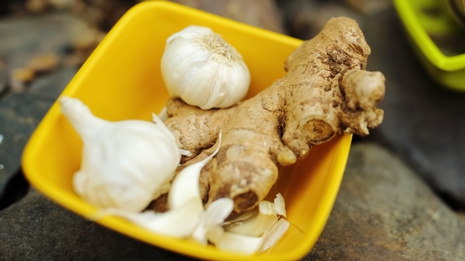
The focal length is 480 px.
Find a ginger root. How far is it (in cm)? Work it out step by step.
Pixel: (282, 115)
Opposite edges: (180, 167), (370, 51)
Apparent span = √((370 − 180)² + (167 − 51)²) = 223 px
Physical span ≈ 10.8 cm
Distance from the camera = focal length × physical span / apparent span = 480 × 10.8 / 223 = 23.2 cm
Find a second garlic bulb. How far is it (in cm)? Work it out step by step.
Pixel: (204, 68)
Opposite edges: (167, 42), (243, 97)
Apparent span = √((243 − 167)² + (97 − 42)²) = 94 px
Physical span ≈ 5.0 cm
Distance from the camera = focal length × physical span / apparent span = 480 × 5.0 / 94 = 25.5 cm
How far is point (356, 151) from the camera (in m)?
0.35
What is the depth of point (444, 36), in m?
0.36
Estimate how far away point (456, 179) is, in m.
0.36
